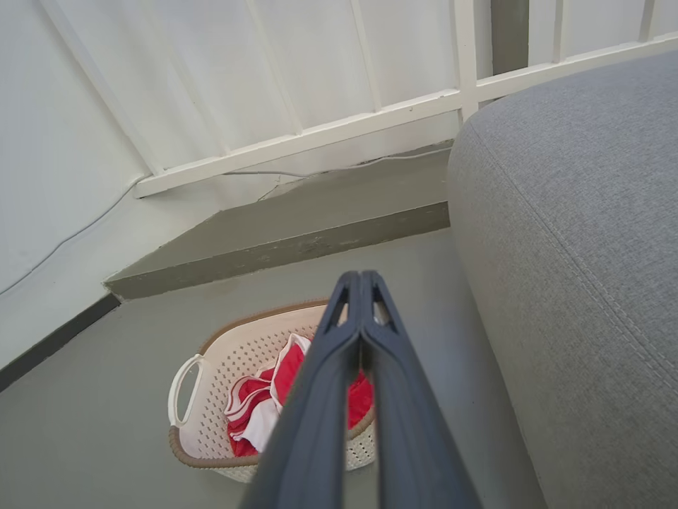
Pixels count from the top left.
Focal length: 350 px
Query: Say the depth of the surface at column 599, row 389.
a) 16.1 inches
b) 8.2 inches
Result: b
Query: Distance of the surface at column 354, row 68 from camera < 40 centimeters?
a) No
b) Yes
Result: a
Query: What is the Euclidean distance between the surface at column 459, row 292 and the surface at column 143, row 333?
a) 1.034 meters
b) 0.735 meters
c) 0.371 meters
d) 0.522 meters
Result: b
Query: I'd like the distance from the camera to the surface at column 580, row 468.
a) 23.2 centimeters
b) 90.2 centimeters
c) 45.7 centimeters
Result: a
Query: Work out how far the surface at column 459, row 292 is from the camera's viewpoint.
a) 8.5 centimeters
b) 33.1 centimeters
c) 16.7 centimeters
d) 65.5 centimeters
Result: d
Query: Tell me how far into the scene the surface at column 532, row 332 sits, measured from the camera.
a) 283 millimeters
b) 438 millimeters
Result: a
